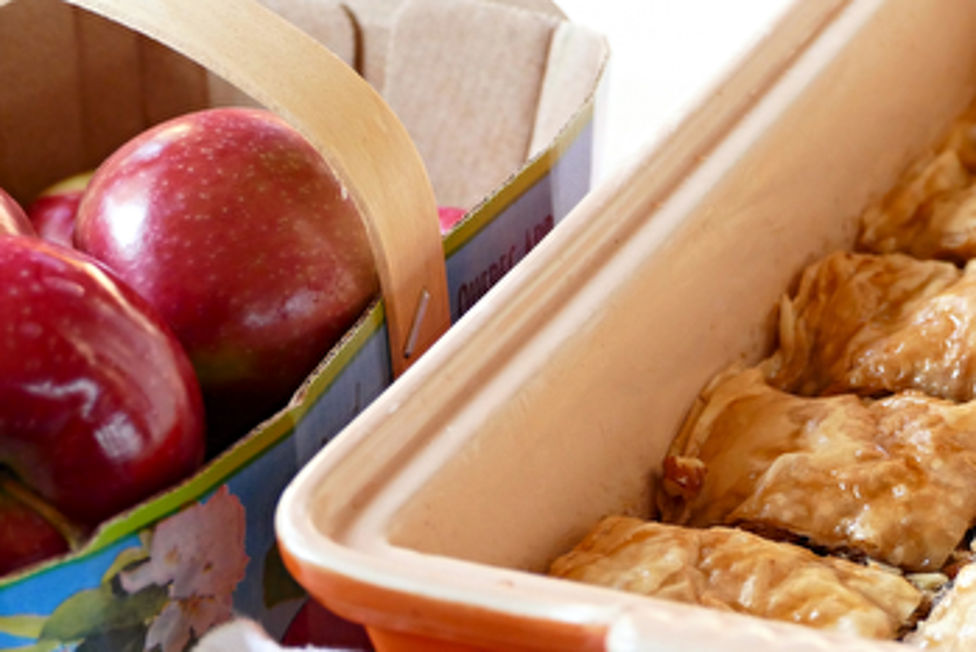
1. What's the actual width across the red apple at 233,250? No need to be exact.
68 mm
